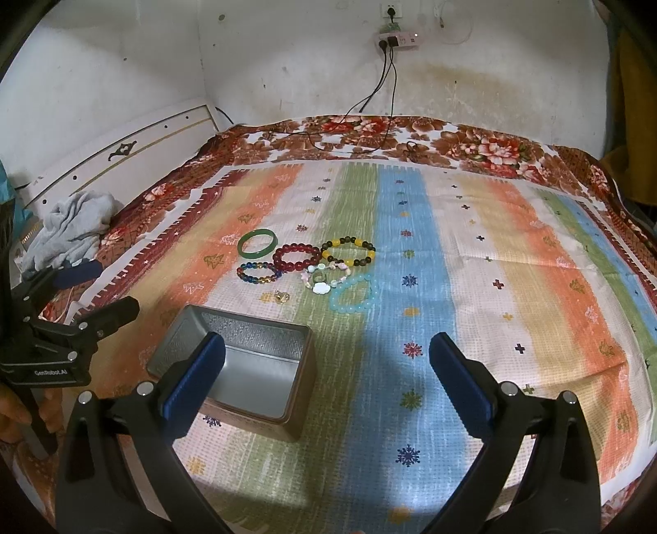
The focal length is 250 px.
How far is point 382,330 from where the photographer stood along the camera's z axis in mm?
284

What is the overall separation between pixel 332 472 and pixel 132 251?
572mm

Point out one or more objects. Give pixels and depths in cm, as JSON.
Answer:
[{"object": "striped bedspread", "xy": [513, 255], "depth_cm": 35.8}]

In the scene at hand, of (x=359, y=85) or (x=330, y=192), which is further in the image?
(x=359, y=85)

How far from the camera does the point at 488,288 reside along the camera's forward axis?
0.313m

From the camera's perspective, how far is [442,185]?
57.9 cm

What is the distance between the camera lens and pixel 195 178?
0.743 meters

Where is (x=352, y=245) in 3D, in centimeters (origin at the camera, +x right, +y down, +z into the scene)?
(3.9, -3.3, 41.5)

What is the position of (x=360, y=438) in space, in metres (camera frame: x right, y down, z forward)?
(0.029, 0.155, 0.188)

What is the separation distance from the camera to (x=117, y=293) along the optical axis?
344 mm

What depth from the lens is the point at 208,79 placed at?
0.975 metres

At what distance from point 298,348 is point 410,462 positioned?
15.6 centimetres

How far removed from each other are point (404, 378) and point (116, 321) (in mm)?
255

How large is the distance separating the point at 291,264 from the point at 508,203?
21.38 inches

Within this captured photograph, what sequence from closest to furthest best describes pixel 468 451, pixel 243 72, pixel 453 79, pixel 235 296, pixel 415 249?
pixel 468 451 → pixel 235 296 → pixel 415 249 → pixel 453 79 → pixel 243 72

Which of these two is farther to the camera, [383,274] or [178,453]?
[383,274]

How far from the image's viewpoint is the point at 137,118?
687mm

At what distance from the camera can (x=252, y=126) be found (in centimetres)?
109.1
